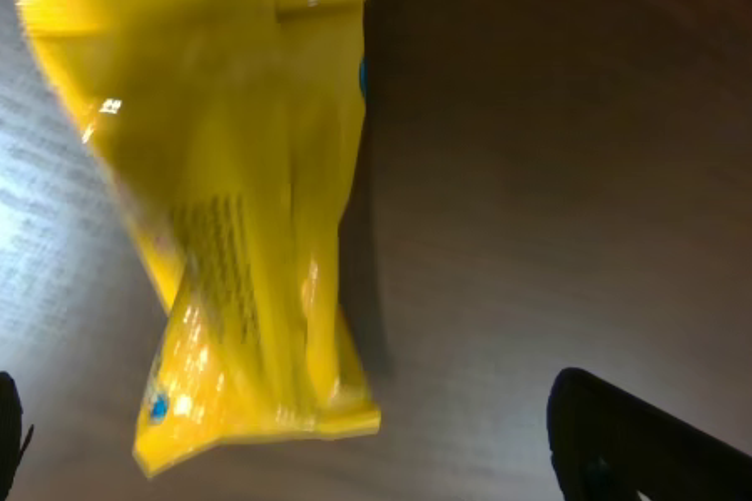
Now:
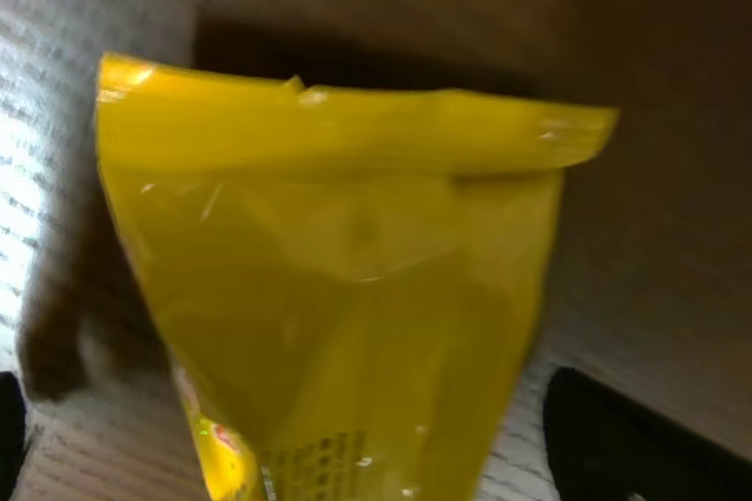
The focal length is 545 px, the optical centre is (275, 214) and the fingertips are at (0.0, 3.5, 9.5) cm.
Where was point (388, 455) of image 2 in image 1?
[262, 208]
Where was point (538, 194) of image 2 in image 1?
[351, 22]
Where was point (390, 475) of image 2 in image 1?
[267, 224]
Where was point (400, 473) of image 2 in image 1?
[275, 225]
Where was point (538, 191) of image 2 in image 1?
[351, 20]
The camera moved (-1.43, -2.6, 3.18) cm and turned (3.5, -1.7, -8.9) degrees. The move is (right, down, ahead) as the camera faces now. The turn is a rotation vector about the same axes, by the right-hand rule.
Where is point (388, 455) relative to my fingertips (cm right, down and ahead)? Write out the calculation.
Same point in image 1: (262, 208)
Lens distortion: small
With the camera's turn undone = (262, 208) rotated by (-3.5, 1.7, 8.9) degrees = (277, 240)
Parallax in y = 240 - 455 = -215 px
Pixels from centre = 240 - 214 = 26 px
Depth = (focal length * move down - pixels from centre * move ahead) / parallax = (545 * (-2.6) - 26 * 3.18) / (-215) = (-1417 - 82.68) / (-215) = -1499.68 / (-215) = 7.0 cm
Right of the camera = (x - centre x) * depth / focal length = (388 - 275) * 7.0 / 545 = 1.5 cm
Down from the camera = (y - centre y) * depth / focal length = (455 - 214) * 7.0 / 545 = 3.1 cm
From the fingertips = (right, down, depth) - fingertips = (1.5, 3.1, 7.0) - (0.0, 3.5, 9.5) = (1.5, -0.4, -2.5) cm
Between the fingers? maybe
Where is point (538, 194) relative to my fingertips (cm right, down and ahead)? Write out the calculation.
Same point in image 1: (351, 22)
Lens distortion: small
With the camera's turn undone = (351, 22) rotated by (-3.5, 1.7, 8.9) degrees = (392, 73)
Parallax in x = 392 - 538 = -146 px
Pixels from centre = 392 - 275 = 117 px
Depth = (focal length * move right - pixels from centre * move ahead) / parallax = (545 * (-1.43) - 117 * 3.18) / (-146) = (-779.35 - 372.06) / (-146) = -1151.41 / (-146) = 7.9 cm
Right of the camera = (x - centre x) * depth / focal length = (538 - 275) * 7.9 / 545 = 3.8 cm
Down from the camera = (y - centre y) * depth / focal length = (194 - 214) * 7.9 / 545 = -0.3 cm
From the fingertips = (right, down, depth) - fingertips = (3.8, -0.3, 7.9) - (0.0, 3.5, 9.5) = (3.8, -3.8, -1.6) cm
Between the fingers? no
